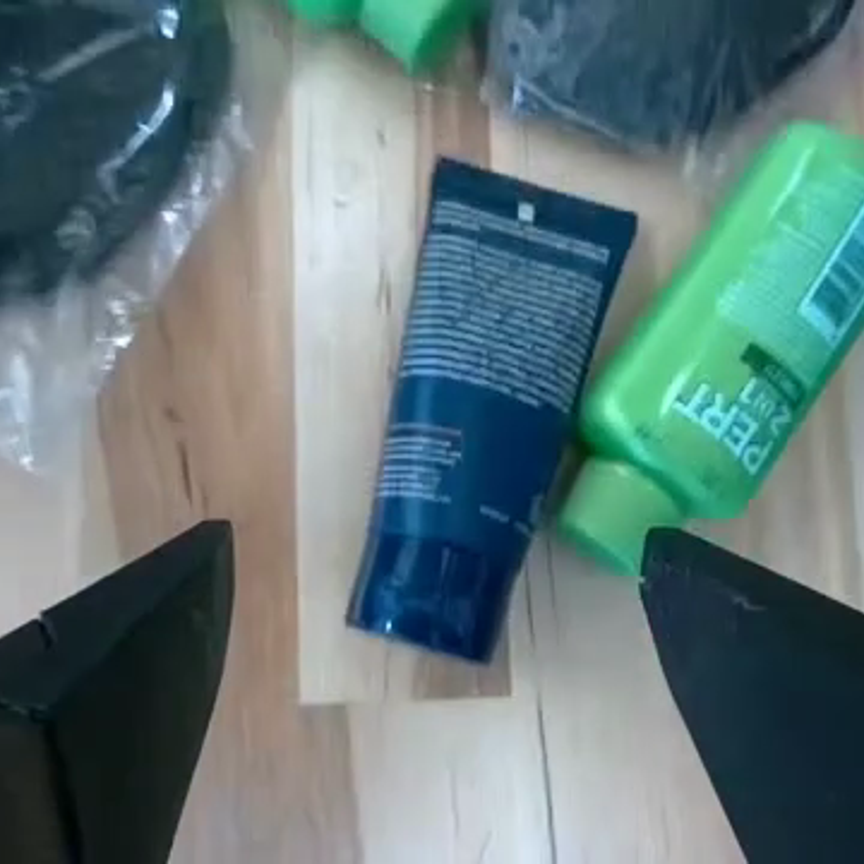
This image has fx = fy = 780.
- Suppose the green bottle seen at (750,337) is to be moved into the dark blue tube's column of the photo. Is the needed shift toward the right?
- no
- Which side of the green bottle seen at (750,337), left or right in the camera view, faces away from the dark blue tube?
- right
